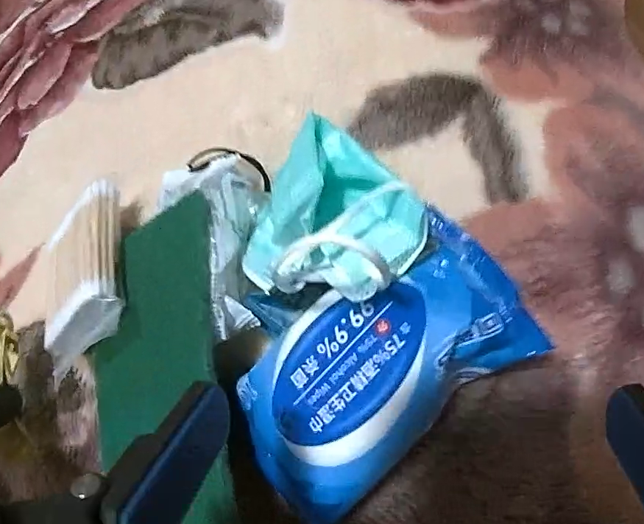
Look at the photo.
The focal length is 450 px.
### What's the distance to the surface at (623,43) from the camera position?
8.5 inches

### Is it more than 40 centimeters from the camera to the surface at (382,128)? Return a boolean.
False

